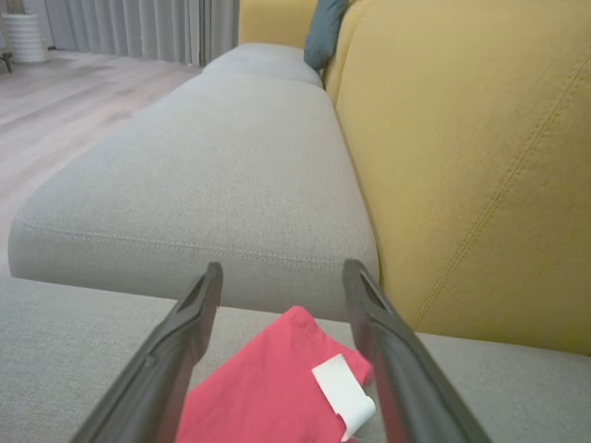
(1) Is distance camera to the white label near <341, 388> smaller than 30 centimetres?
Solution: yes
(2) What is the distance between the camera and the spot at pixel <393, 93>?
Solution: roughly 59.5 centimetres
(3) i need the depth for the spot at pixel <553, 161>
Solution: roughly 27.3 centimetres
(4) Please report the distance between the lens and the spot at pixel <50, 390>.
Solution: roughly 18.6 centimetres
